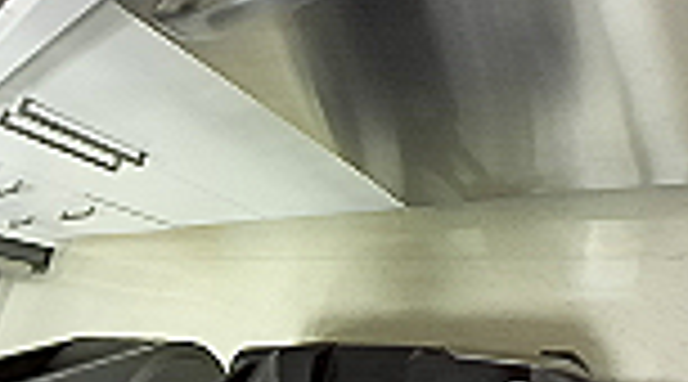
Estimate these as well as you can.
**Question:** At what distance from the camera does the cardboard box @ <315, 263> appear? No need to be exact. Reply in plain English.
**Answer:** I don't see the cardboard box anywhere in the frame.

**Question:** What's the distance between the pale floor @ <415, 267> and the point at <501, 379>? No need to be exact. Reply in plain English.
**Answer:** The point at <501, 379> lies at a distance from the pale floor @ <415, 267> of about 44 cm.

